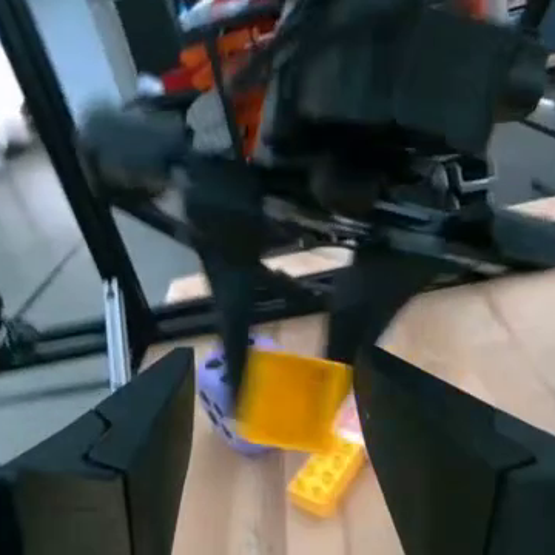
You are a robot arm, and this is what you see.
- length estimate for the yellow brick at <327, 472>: 6.5 centimetres
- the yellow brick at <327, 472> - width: 3.5 centimetres
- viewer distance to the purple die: 44.2 centimetres
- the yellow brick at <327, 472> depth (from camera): 39.5 centimetres
